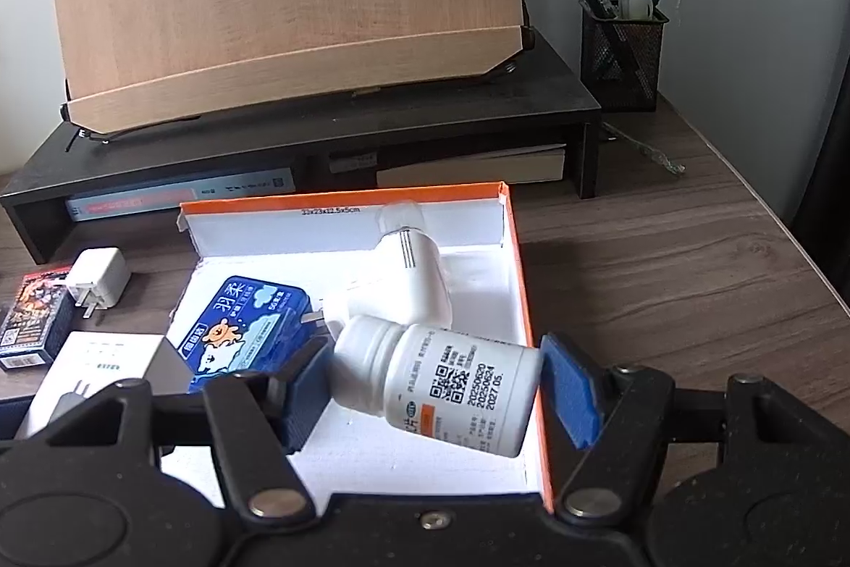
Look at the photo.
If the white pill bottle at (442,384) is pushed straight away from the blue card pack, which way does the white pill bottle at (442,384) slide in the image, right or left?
right
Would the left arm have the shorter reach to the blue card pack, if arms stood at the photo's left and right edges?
yes
